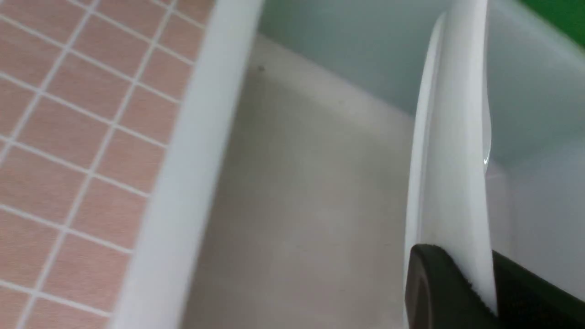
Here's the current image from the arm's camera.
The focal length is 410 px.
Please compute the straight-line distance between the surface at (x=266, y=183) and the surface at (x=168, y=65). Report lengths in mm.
~118 mm

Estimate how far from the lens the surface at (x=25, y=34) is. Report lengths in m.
That's 0.273 m.

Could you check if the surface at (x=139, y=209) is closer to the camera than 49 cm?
yep

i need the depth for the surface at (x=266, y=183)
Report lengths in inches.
I'd say 12.8 in.

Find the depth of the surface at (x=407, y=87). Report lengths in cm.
Depth: 36.6 cm.

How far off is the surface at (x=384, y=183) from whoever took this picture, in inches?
That's 15.1 in.

